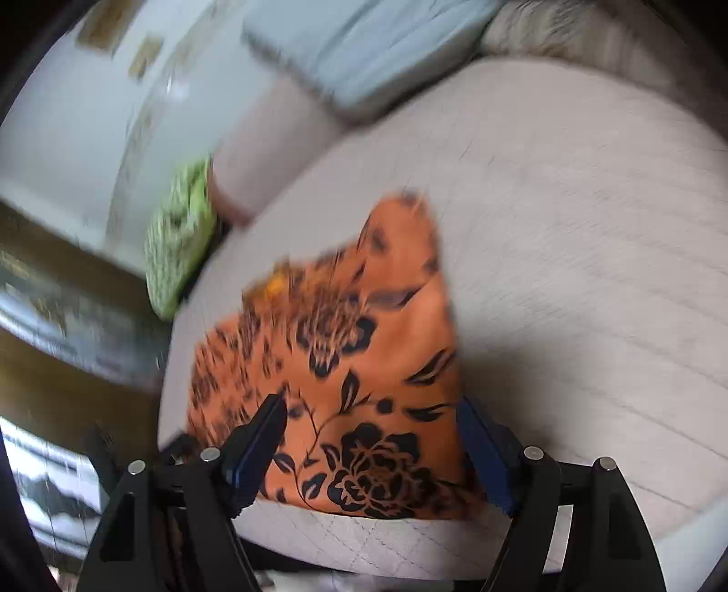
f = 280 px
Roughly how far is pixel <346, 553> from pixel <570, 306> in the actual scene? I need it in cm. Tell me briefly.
The actual distance between pixel <346, 553> and pixel <570, 306> is close to 27.5 cm.
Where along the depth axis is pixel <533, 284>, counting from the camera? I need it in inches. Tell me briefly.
Pixel <533, 284> lies at roughly 7.4 in from the camera.
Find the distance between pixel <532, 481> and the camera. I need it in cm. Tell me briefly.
Pixel <532, 481> appears at a camera distance of 6.1 cm.
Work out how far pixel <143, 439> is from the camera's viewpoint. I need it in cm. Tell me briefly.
In camera coordinates, pixel <143, 439> has a depth of 86.0 cm.
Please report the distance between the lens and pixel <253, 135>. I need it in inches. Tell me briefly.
In camera coordinates, pixel <253, 135> has a depth of 20.8 in.
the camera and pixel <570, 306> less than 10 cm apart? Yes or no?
No
